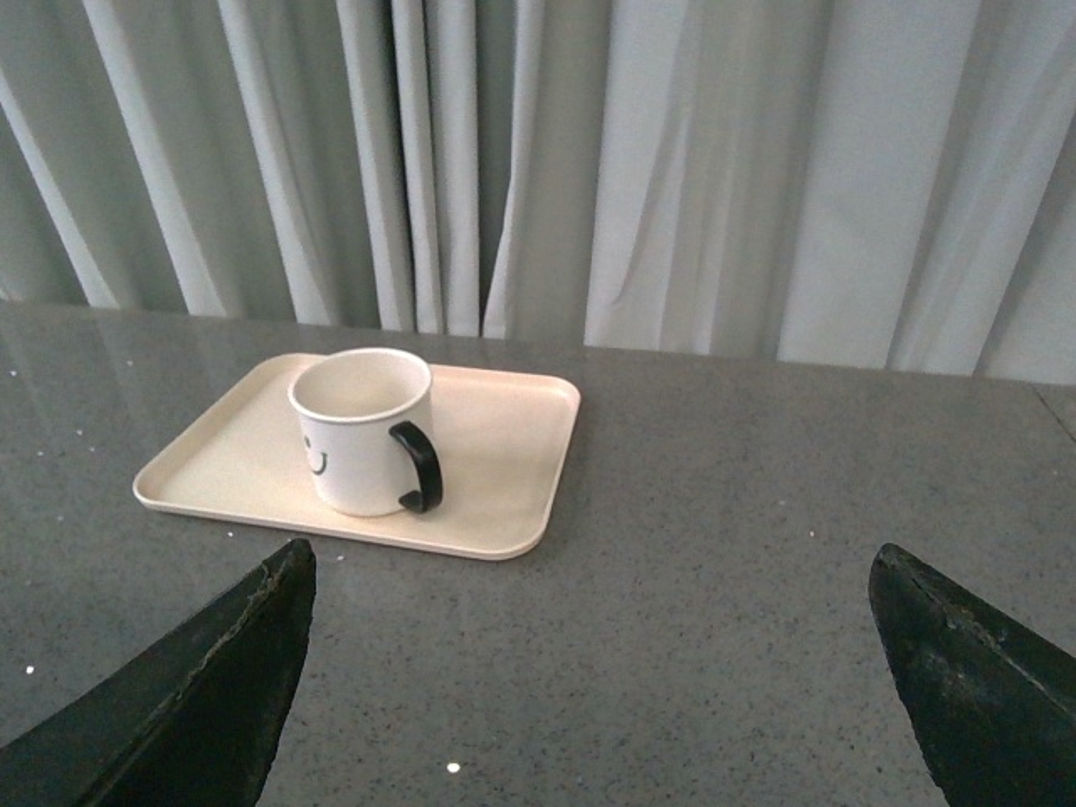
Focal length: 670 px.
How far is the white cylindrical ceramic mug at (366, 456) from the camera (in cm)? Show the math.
Physical span ≈ 12.1 cm
Edges: (356, 350), (372, 514)
Span in the image = sqrt((372 - 356)^2 + (514 - 350)^2) = 165 px
Distance from the camera = focal length * physical span / span in the image = 670 * 12.1 / 165 = 49.1 cm
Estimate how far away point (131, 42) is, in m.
0.609
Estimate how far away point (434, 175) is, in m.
0.618
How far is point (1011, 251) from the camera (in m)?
0.548
